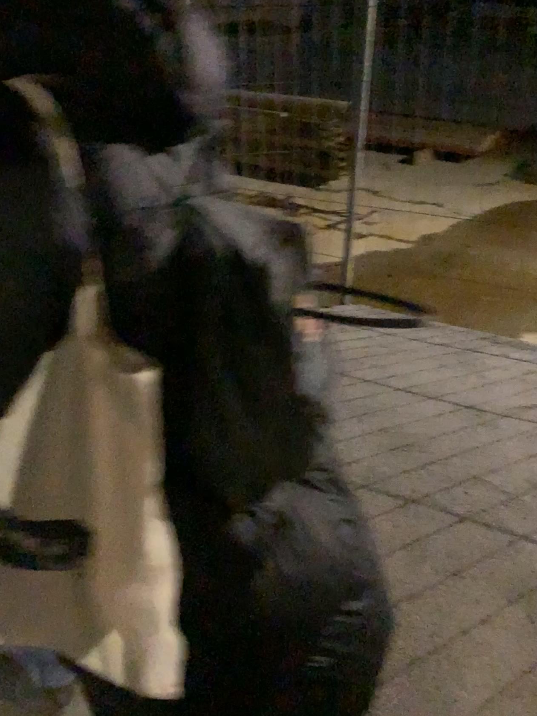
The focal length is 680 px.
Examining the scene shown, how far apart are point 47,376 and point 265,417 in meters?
0.28

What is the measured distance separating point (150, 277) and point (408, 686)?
1.23m

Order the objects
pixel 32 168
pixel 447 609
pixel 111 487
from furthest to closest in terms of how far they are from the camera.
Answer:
pixel 447 609
pixel 111 487
pixel 32 168

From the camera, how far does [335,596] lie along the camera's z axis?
0.98m

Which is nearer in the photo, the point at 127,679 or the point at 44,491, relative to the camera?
the point at 44,491

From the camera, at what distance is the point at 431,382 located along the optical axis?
277 cm

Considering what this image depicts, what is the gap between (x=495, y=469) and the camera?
7.36 feet

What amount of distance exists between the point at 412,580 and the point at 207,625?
107 cm

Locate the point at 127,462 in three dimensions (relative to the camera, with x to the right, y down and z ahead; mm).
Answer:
(-150, 111, 726)

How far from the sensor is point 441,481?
2195mm

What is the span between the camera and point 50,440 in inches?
28.5

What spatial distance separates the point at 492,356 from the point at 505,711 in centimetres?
171

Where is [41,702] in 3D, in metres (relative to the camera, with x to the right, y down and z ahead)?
(-0.49, 0.74, 1.48)

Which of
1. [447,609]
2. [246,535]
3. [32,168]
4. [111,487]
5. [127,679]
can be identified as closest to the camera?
[32,168]

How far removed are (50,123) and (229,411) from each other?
382 mm

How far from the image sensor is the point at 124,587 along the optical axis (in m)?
0.73

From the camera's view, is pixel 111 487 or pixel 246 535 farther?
pixel 246 535

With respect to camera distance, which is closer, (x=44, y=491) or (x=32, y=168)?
(x=32, y=168)

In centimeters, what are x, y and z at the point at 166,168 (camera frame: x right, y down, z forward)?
(-11, -21, 75)

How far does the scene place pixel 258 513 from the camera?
3.02ft

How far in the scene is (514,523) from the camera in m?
2.01

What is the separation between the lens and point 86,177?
2.25ft

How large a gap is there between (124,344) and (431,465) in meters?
1.73
